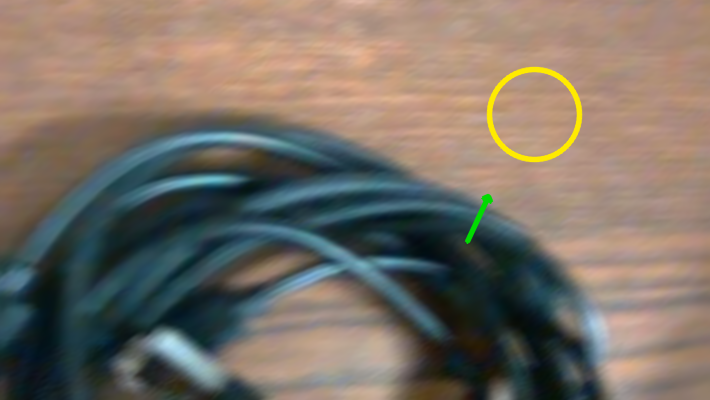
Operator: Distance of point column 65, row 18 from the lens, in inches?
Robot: 5.5 inches
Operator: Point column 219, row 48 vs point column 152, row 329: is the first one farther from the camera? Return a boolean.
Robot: true
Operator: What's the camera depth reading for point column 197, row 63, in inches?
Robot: 5.8 inches
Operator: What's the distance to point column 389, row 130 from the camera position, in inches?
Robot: 6.3 inches
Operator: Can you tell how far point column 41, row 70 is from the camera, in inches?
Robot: 5.3 inches
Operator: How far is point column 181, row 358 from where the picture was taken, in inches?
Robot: 4.6 inches
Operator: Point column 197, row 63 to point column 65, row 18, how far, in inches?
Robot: 1.0 inches
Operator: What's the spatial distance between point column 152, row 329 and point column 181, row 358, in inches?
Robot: 0.3 inches
